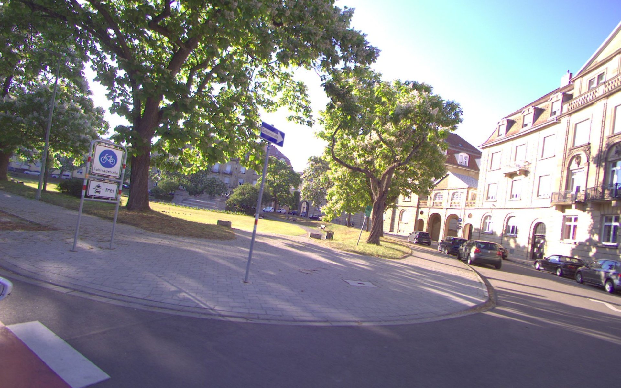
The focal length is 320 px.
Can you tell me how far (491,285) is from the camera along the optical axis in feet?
38.3

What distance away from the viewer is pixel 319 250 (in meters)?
12.2

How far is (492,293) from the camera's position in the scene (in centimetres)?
1002

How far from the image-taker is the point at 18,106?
705 inches

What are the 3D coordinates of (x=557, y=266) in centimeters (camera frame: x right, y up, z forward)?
(1585, -398, 2060)

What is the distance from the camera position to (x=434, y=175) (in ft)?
93.3

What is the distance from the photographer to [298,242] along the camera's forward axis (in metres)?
13.4

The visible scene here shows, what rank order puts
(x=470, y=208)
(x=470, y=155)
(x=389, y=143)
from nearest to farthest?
(x=389, y=143) → (x=470, y=208) → (x=470, y=155)

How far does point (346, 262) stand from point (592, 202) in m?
25.5

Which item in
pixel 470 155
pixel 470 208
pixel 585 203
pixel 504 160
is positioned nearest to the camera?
pixel 585 203

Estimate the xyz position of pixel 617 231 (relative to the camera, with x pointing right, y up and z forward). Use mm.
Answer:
(22913, -2102, 23899)

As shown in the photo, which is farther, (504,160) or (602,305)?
(504,160)

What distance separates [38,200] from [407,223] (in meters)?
55.8

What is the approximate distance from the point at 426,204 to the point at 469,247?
39.3 m

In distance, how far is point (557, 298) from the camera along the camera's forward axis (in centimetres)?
1053

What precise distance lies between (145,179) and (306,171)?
4307 centimetres

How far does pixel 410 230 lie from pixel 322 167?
844 inches

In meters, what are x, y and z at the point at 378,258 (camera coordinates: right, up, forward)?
(2.72, -2.16, 12.92)

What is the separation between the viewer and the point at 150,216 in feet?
44.1

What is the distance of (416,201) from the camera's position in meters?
59.7

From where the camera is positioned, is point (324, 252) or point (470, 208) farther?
point (470, 208)

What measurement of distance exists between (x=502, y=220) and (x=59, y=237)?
141ft

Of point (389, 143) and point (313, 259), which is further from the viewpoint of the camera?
point (389, 143)
